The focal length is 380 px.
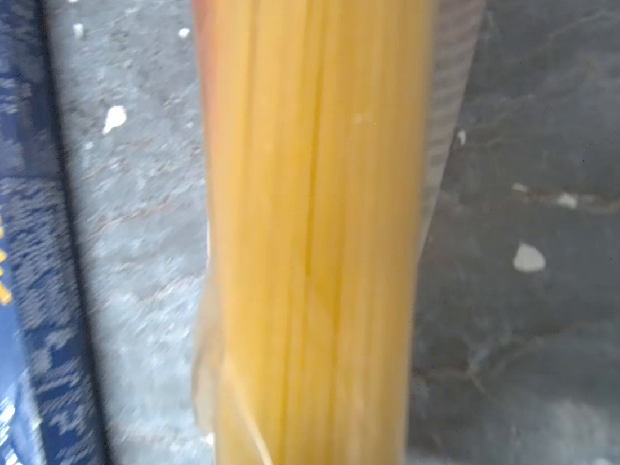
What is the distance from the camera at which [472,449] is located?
115 millimetres

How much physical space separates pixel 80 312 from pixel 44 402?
0.121 ft

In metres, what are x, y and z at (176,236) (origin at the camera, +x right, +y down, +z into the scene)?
(-0.054, 0.002, 0.152)

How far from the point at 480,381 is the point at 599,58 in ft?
0.285

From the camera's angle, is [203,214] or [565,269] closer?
[565,269]

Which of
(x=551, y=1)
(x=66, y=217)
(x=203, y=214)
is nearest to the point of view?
(x=551, y=1)

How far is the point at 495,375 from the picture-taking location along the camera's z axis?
4.40 inches

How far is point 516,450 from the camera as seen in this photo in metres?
0.111

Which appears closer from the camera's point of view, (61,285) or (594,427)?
(594,427)

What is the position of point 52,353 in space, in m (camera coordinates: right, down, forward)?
(-0.108, 0.048, 0.153)

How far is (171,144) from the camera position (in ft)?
0.490

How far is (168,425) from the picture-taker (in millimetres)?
162

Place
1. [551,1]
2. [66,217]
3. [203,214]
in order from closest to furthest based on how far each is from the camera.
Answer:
[551,1]
[203,214]
[66,217]

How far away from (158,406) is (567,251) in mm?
165

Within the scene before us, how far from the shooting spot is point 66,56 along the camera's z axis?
0.167 m

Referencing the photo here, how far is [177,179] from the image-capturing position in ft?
0.491

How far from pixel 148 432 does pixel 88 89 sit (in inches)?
5.67

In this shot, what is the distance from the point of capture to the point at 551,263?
10.5cm

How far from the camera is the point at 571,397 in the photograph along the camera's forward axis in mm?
105

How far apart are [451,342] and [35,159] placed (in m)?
0.172

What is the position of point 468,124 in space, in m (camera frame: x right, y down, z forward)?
(0.045, -0.028, 0.111)

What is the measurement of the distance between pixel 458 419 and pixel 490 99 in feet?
0.296

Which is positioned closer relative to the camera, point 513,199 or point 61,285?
point 513,199
